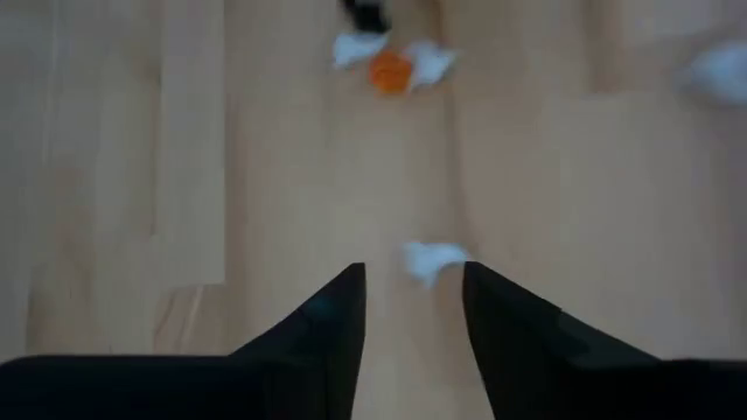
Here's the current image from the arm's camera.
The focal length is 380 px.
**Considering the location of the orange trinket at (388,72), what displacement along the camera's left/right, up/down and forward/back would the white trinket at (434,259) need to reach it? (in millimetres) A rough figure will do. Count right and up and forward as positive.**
[-22, 103, 26]

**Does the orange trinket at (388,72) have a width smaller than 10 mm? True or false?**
False.

